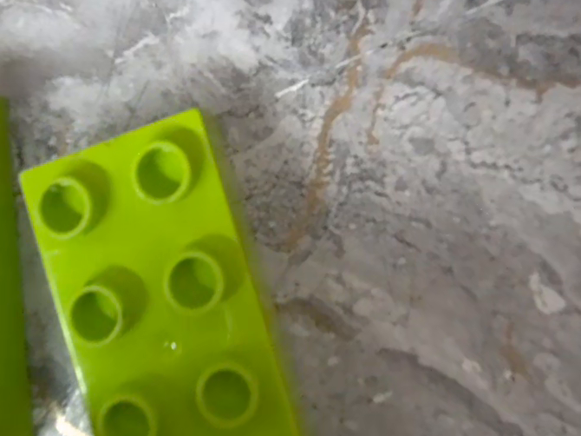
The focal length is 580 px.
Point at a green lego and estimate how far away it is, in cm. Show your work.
Position in the image: (174, 340)
Endpoints: (77, 375), (270, 317)
Size in pixels = √((270 − 77)² + (375 − 317)²) = 202 px
Physical size ≈ 3.2 cm
Depth = focal length × physical size ÷ size in pixels = 580 × 3.2 ÷ 202 = 9.2 cm
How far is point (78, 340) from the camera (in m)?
0.089
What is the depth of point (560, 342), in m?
0.102
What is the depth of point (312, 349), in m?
0.107
